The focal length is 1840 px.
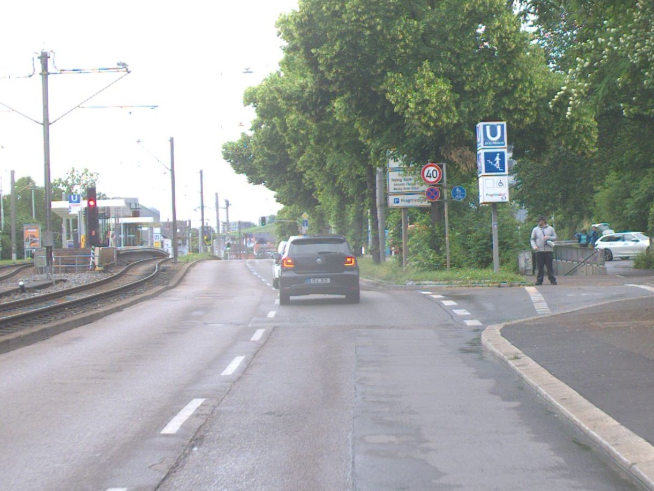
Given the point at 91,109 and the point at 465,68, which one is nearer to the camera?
the point at 465,68

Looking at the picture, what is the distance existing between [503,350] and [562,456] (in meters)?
11.0

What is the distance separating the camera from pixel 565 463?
12541 mm

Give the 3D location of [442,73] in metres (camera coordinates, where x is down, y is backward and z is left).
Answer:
(-4.90, -52.50, -3.29)

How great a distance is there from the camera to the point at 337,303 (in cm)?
3679

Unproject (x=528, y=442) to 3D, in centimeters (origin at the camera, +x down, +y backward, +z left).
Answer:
(147, -1373, -152)

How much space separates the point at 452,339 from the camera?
2667 cm

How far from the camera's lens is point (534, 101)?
5273 centimetres

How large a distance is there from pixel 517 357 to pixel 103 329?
9.39 m

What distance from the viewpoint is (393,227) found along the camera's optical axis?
76552mm

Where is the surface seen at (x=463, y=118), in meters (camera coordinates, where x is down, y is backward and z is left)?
(-3.55, -51.61, -3.84)

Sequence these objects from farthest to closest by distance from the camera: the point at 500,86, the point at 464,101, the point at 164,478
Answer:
the point at 500,86 > the point at 464,101 > the point at 164,478

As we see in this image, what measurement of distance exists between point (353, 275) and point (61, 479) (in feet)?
80.8

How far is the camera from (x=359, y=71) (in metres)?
53.6

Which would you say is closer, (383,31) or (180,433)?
(180,433)

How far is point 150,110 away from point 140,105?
1.24 feet

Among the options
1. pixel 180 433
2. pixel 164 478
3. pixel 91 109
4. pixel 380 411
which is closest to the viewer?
pixel 164 478

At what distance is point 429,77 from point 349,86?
2.63 metres

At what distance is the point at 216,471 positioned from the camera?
1215cm

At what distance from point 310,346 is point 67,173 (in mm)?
38952

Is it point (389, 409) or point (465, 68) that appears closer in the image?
point (389, 409)

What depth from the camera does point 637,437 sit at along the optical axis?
13.4 metres

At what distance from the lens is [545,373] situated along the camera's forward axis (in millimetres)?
19173
